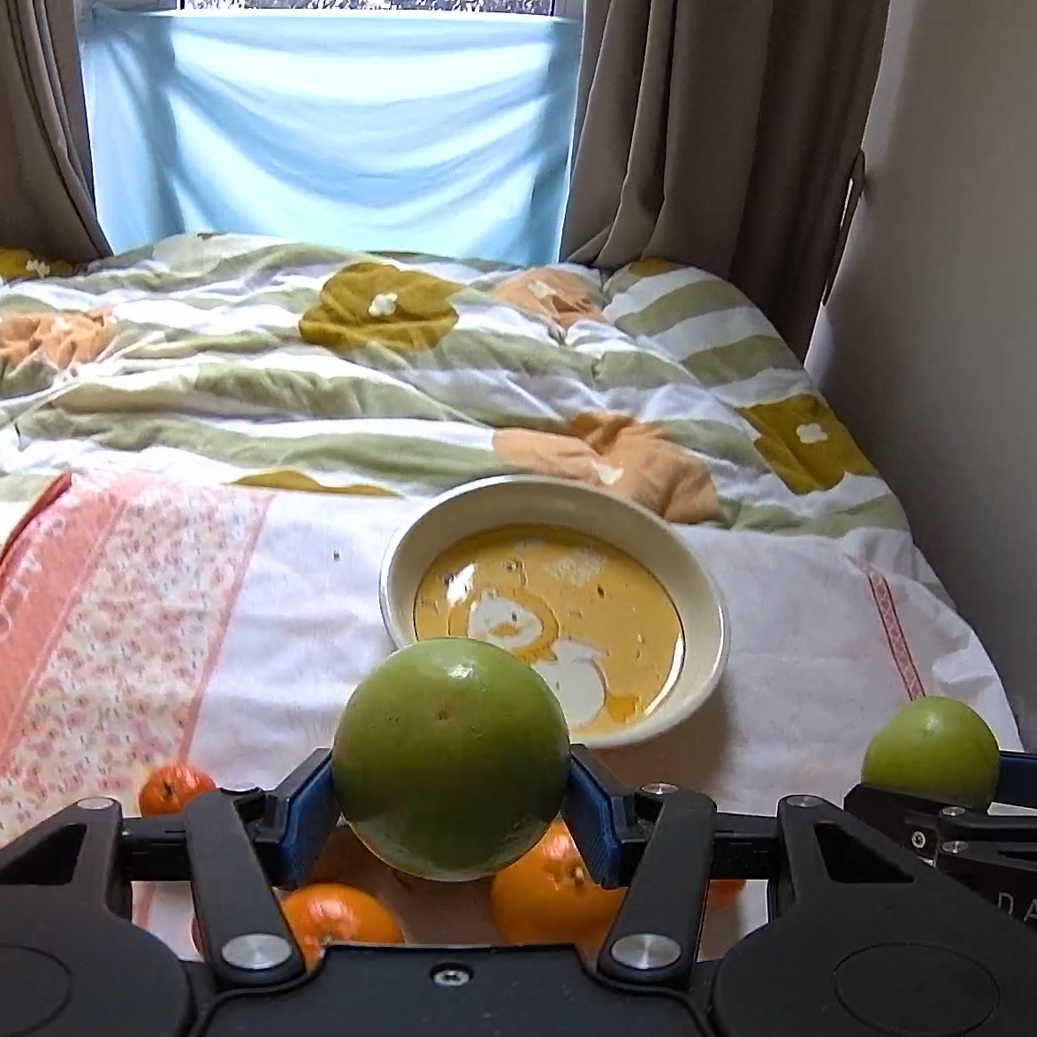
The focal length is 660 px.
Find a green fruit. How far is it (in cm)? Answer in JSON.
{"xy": [453, 739], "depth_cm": 11.8}
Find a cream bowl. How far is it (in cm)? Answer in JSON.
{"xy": [522, 499], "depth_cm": 43.3}
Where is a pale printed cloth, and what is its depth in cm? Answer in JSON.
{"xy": [61, 695], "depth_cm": 33.1}
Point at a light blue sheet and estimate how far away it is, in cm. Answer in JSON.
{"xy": [346, 128], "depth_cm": 119.7}
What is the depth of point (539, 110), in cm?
115.4
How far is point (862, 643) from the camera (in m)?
0.403
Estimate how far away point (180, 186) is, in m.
1.270
